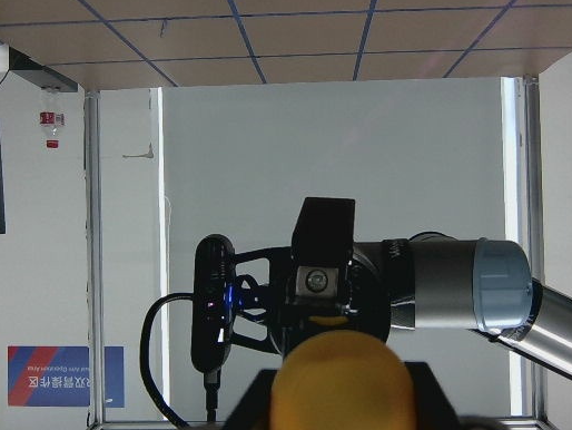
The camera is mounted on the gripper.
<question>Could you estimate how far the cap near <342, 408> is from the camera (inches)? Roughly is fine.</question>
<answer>5 inches.</answer>
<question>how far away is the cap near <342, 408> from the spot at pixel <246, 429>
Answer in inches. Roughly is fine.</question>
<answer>Approximately 1 inch.</answer>
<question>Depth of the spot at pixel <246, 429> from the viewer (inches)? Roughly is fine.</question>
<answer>Roughly 5 inches from the viewpoint.</answer>
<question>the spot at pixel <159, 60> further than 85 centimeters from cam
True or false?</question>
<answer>True.</answer>
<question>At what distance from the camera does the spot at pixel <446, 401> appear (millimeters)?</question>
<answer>I'd estimate 132 millimeters.</answer>
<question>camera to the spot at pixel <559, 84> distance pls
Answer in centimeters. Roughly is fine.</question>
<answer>228 centimeters from the camera.</answer>
